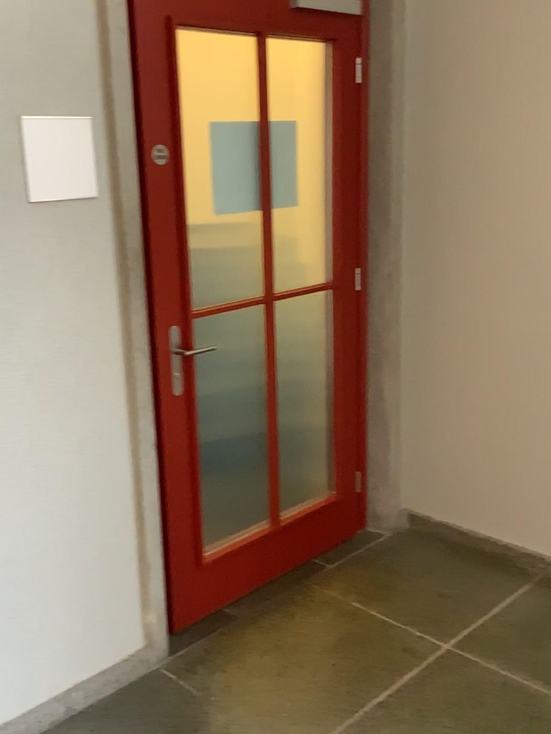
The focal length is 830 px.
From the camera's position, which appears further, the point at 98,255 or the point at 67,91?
the point at 98,255

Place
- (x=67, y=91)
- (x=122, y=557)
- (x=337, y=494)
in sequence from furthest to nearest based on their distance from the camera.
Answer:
(x=337, y=494) → (x=122, y=557) → (x=67, y=91)

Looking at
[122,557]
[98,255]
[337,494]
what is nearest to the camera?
[98,255]

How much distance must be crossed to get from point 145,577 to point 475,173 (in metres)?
1.87

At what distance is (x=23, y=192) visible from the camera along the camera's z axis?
7.05 feet

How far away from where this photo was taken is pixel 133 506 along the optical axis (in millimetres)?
2571

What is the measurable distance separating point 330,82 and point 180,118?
861mm

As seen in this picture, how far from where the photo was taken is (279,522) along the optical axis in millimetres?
3228

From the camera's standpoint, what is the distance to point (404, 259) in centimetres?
339

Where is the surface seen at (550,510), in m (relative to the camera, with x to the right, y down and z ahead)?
(1.03, 0.54, 3.18)

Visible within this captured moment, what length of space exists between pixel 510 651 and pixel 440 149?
1.82 meters

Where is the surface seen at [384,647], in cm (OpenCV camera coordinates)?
(36, 92, 277)

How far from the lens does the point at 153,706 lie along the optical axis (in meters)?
2.49

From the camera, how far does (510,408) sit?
127 inches

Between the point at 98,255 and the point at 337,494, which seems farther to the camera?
the point at 337,494

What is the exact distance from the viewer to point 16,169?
2.12m

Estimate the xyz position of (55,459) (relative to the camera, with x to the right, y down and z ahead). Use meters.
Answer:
(-0.62, 0.26, 2.35)

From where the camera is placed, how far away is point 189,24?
8.30 feet

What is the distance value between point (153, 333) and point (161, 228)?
0.33m

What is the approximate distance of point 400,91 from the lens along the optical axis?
10.5 ft

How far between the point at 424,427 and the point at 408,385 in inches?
7.6

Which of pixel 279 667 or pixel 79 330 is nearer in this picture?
pixel 79 330

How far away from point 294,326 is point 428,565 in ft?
3.54
